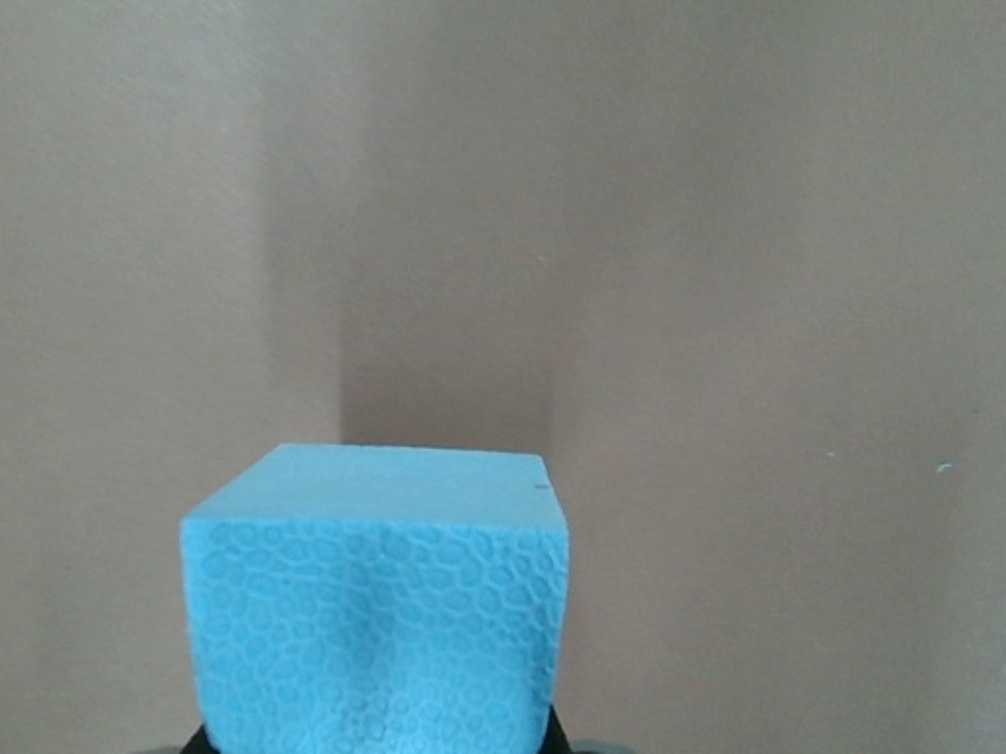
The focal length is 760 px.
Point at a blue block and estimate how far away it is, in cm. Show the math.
Pixel: (377, 589)
Opposite edges: (191, 651), (554, 671)
Size in pixels = sqrt((554 - 191)^2 + (671 - 651)^2) = 364 px
True size: about 5.5 cm
Distance = focal length * true size / size in pixels = 760 * 5.5 / 364 = 11.5 cm
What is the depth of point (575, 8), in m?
0.20
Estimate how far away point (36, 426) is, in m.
0.22
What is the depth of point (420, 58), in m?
0.20
